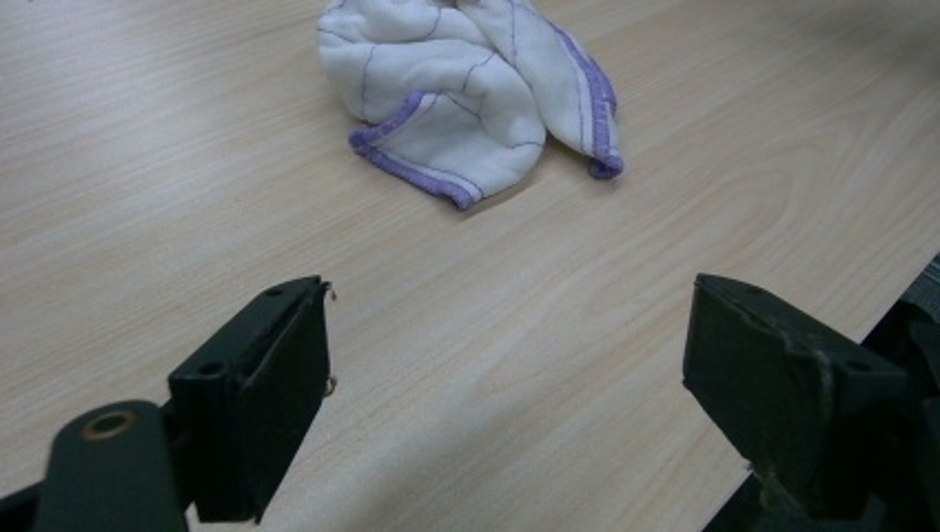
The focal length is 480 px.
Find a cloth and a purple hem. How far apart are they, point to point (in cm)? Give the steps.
Cloth: at (462, 74), depth ≈ 18.3 cm
Purple hem: at (366, 136), depth ≈ 19.6 cm
Offset across the image ≈ 4.4 cm
Depth offset = 19.6 − 18.3 = 1.3 cm
Distance = √(offset across the image² + depth offset²) = √(4.4² + 1.3²) = 4.6 cm
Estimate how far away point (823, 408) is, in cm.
6.2
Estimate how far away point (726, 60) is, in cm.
27.3
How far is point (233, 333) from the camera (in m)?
0.07
